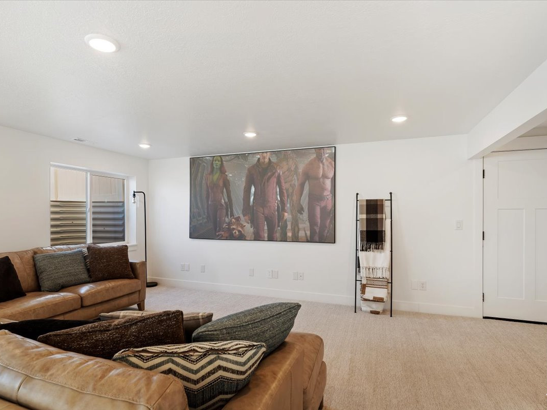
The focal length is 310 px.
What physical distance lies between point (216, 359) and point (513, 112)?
9.56 feet

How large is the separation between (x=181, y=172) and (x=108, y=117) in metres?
2.28

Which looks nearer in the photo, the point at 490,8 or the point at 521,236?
the point at 490,8

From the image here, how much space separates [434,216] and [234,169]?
298 cm

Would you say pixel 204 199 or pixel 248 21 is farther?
pixel 204 199

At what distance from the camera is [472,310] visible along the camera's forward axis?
3.91 metres

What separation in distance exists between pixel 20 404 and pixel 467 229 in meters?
4.46

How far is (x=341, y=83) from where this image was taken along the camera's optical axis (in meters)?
2.37

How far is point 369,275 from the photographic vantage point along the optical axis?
412 cm

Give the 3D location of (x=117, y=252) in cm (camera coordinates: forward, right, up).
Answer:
(390, -204, -62)

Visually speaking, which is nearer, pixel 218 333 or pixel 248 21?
pixel 218 333

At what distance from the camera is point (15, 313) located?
2528 millimetres

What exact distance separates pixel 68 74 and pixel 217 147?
2.57m

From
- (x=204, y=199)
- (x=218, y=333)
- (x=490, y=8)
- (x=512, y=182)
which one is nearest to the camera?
(x=218, y=333)

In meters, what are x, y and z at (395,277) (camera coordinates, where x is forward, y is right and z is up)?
(4.21, 1.65, -0.98)

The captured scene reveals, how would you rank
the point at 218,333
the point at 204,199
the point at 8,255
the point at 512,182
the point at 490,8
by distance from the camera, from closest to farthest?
the point at 218,333, the point at 490,8, the point at 8,255, the point at 512,182, the point at 204,199

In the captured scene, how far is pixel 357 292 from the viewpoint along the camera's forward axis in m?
4.36

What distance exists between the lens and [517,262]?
3.74m

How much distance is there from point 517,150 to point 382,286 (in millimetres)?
2269

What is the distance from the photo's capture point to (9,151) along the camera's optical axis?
348 cm

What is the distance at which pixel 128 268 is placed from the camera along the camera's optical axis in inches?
155

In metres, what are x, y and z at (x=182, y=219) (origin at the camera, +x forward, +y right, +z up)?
(5.34, -1.62, -0.25)

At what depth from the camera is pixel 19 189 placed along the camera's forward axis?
11.7 feet
